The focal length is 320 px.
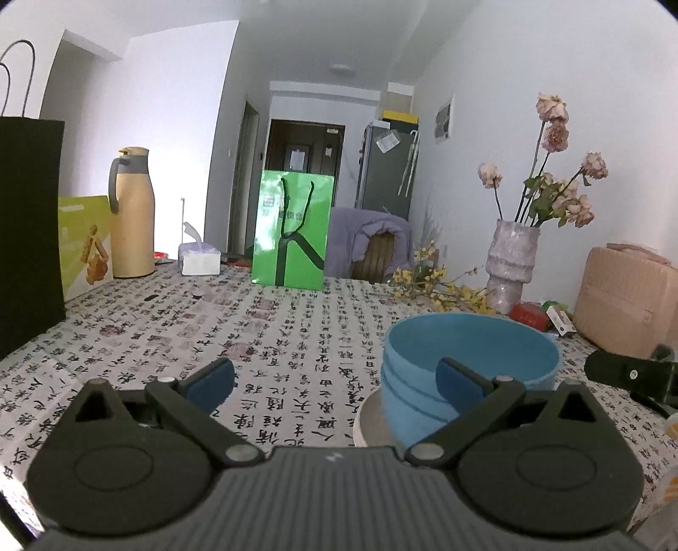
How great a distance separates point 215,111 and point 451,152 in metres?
2.248

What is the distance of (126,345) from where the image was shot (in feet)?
1.296

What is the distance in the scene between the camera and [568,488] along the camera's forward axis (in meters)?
0.039

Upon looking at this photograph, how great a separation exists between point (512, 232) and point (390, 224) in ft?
2.514

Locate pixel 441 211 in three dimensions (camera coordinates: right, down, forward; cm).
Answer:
(86.1, -57.7, 243.9)

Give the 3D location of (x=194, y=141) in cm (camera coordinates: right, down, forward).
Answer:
(-141.4, -140.3, 272.2)

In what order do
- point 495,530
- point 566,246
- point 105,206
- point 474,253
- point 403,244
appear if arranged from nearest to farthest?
point 495,530 < point 105,206 < point 566,246 < point 403,244 < point 474,253

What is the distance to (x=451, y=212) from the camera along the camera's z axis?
7.266ft

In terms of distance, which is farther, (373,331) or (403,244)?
(403,244)

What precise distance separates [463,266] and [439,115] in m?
1.501

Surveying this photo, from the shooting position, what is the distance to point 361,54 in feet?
10.132

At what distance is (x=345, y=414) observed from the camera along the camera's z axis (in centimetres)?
34.3

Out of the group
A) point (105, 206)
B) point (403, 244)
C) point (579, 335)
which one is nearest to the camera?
point (105, 206)

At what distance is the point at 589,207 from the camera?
1.917ft

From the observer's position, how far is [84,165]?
2687 mm

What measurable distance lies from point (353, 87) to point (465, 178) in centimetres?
337.9

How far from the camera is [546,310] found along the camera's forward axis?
0.694 m

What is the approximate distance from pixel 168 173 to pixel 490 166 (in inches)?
120.34

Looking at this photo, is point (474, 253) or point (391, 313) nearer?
point (391, 313)

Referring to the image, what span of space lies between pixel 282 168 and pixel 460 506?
5.514 m

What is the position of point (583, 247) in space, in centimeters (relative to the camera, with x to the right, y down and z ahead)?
(85.7, -12.1, 84.7)

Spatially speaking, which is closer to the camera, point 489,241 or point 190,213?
point 489,241

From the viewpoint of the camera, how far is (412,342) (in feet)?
0.995
